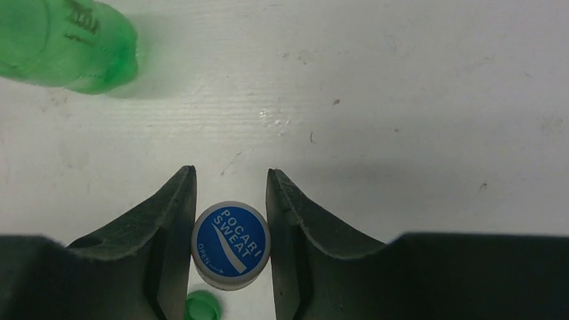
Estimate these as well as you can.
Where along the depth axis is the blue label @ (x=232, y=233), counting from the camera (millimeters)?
118 millimeters
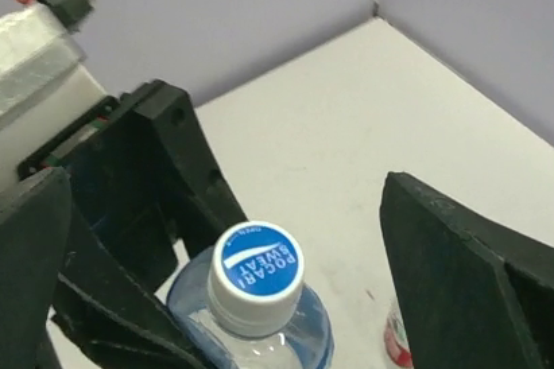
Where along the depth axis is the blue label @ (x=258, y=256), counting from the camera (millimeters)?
188 millimeters
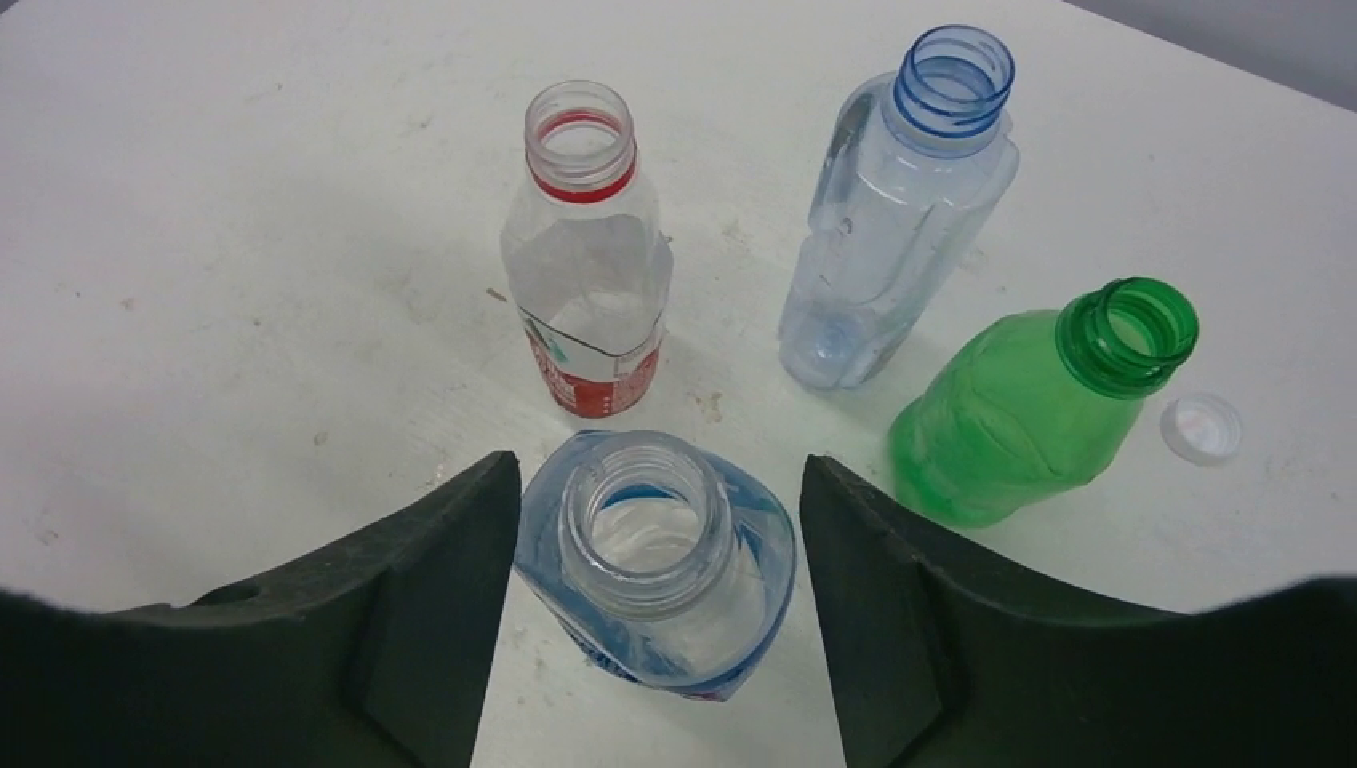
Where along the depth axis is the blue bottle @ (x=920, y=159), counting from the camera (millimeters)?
196 millimeters
